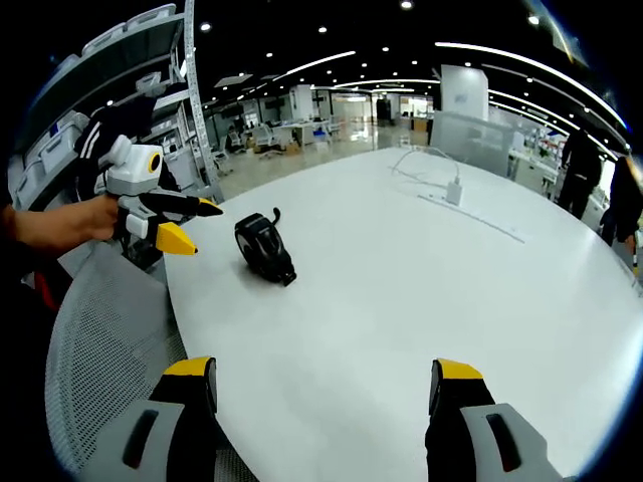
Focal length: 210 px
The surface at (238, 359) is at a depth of 206mm.
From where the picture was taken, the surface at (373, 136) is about 4638mm away.
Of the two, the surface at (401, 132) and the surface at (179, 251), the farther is the surface at (401, 132).
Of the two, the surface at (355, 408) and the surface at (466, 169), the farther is the surface at (466, 169).
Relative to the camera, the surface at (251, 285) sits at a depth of 299mm.
